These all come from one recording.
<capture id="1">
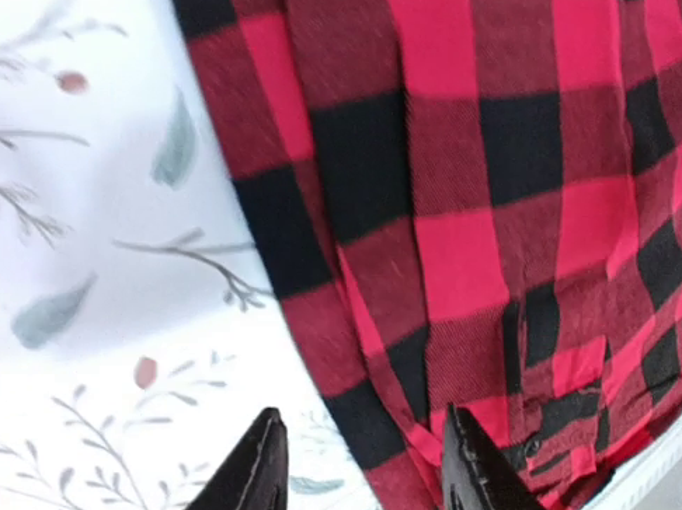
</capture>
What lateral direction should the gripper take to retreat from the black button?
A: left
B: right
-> A
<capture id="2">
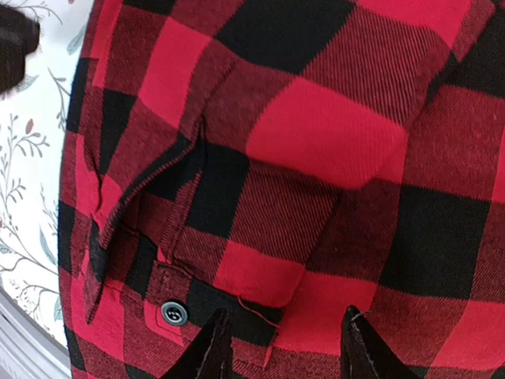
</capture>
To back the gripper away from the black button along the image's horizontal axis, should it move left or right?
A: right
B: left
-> A
